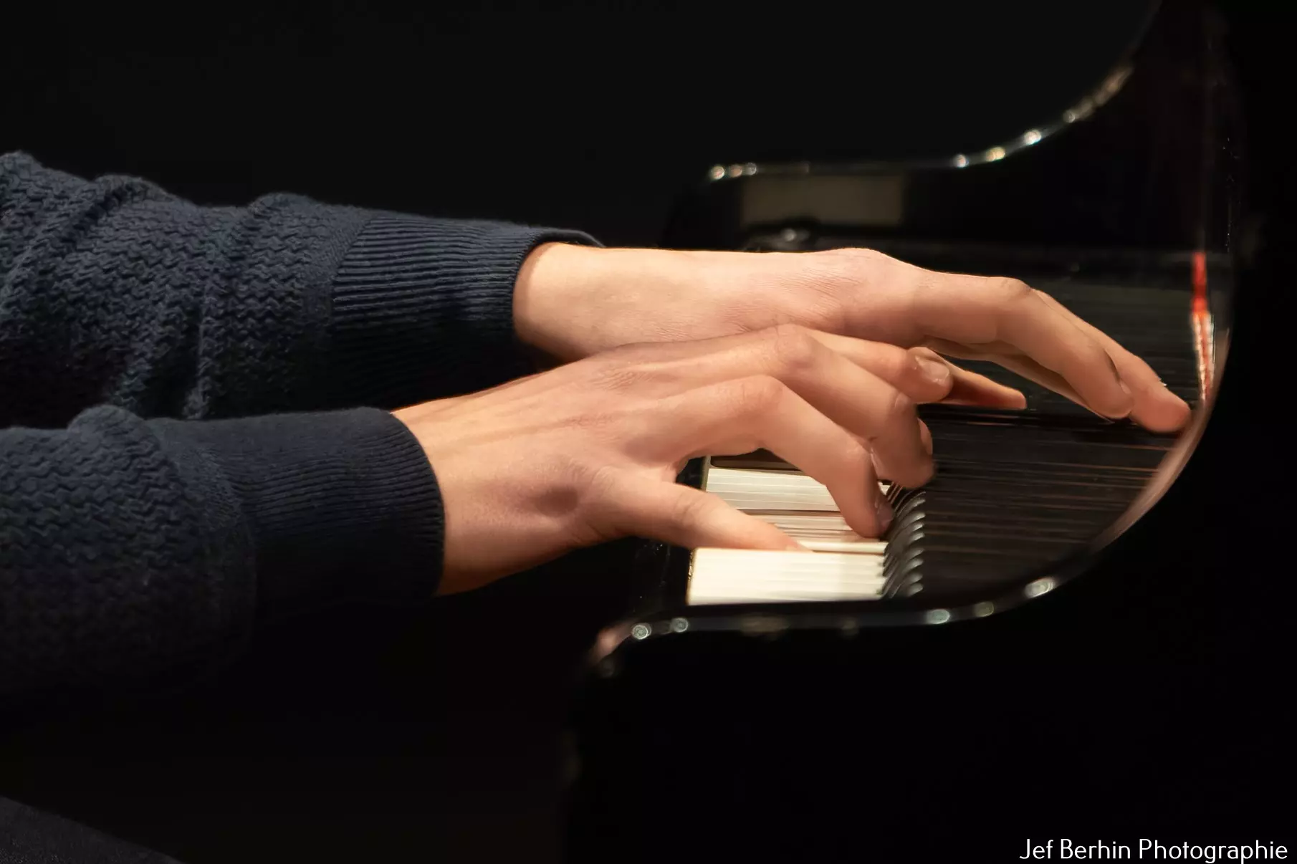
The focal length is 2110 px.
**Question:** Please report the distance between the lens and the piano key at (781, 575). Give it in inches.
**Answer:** Roughly 23.6 in from the viewpoint.

